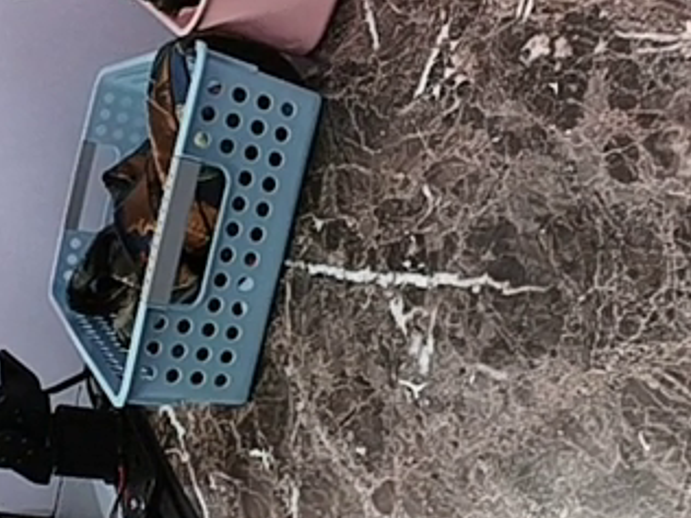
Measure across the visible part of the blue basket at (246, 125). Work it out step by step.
Real size ≈ 19.7 cm
Opposite edges: (135, 403), (218, 54)
Size in pixels = √((218 − 135)² + (403 − 54)²) = 359 px
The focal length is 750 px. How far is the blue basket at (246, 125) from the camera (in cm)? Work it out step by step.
Depth = focal length × real size ÷ size in pixels = 750 × 19.7 ÷ 359 = 41.2 cm
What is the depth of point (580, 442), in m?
0.231
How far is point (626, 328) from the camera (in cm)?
22.1
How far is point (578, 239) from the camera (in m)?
0.246
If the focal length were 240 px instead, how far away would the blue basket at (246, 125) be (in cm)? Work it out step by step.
Depth = focal length × real size ÷ size in pixels = 240 × 19.7 ÷ 359 = 13.2 cm
